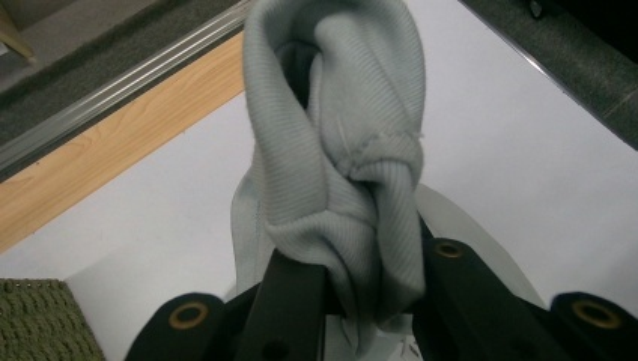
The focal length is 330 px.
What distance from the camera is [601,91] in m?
1.093

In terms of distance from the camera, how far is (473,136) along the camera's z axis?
0.388 m

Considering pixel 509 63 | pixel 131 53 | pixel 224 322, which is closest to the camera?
pixel 224 322

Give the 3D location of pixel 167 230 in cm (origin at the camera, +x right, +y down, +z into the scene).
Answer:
(-16.8, 5.7, 36.5)

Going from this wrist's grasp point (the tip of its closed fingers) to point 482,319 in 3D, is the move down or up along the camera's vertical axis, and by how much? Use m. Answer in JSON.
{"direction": "down", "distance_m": 0.017}

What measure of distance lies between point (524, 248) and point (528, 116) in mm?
164

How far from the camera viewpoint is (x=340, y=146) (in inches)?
2.80

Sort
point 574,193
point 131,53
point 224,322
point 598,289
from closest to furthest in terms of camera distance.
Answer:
point 224,322
point 598,289
point 574,193
point 131,53

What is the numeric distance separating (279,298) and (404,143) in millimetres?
39

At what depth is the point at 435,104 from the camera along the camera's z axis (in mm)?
403

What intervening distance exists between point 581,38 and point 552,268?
1238 mm

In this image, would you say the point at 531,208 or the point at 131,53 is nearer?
the point at 531,208

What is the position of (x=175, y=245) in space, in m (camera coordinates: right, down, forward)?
(-0.157, 0.073, 0.359)

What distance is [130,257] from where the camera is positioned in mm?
357

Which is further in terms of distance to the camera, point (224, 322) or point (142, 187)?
point (142, 187)

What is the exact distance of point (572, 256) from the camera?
341 millimetres

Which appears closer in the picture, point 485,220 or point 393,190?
point 393,190

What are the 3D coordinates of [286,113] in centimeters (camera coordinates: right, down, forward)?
(-0.6, -1.4, 6.7)

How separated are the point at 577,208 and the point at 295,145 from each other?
0.413 meters

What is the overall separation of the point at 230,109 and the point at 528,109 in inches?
14.55

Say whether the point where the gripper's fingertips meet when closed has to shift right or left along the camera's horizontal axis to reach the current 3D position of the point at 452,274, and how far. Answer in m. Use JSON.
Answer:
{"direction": "right", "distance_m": 0.017}

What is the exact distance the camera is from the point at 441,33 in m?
0.438

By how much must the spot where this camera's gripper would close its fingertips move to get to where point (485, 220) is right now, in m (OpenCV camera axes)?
(0.173, 0.038, 0.244)

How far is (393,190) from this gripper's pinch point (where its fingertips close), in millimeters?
46

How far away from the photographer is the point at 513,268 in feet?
1.111

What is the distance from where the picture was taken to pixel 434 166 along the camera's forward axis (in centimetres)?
37.8

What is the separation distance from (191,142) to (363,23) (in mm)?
364
